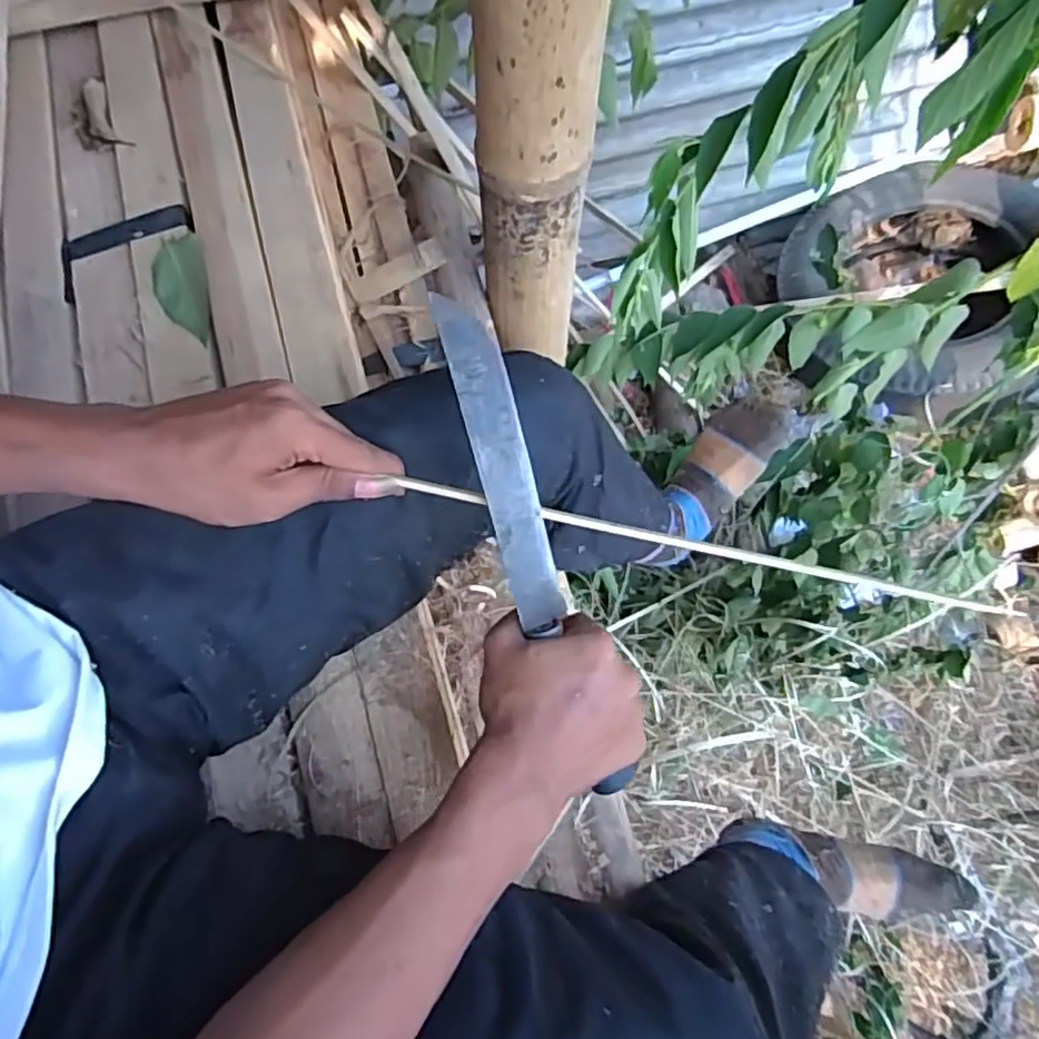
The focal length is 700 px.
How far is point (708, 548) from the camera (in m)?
0.393
